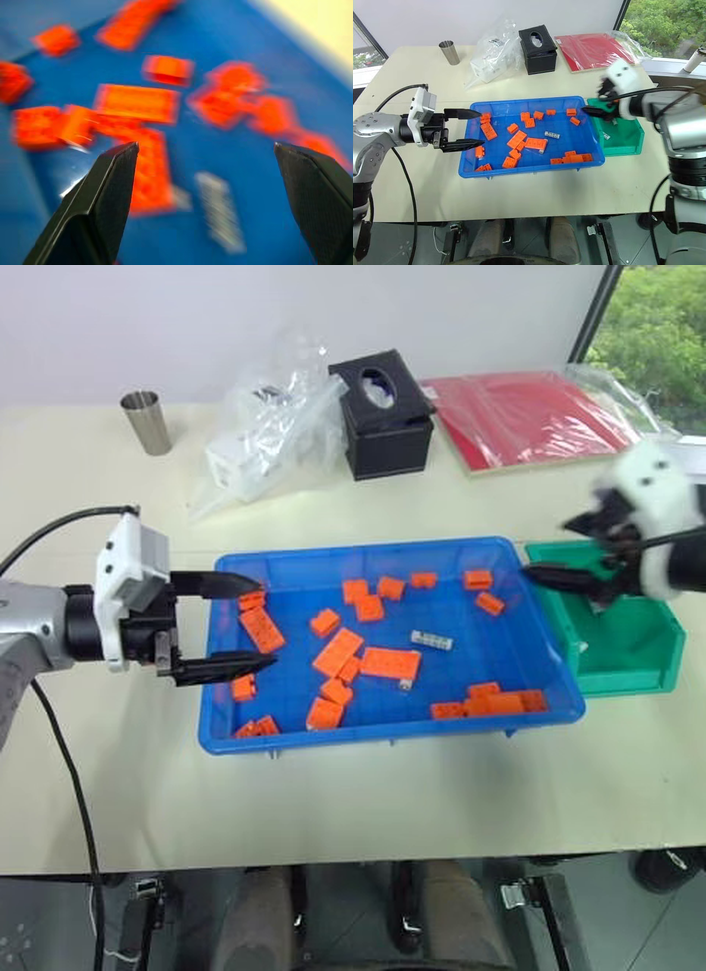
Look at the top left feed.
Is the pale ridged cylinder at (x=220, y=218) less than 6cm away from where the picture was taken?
no
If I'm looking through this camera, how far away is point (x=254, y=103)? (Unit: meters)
around 0.187m
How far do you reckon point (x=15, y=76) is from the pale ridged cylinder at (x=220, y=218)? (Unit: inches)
around 8.2in
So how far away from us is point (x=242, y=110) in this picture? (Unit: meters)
around 0.185m
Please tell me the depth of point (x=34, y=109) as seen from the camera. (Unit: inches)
around 6.8in
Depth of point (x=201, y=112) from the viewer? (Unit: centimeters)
around 18.6cm
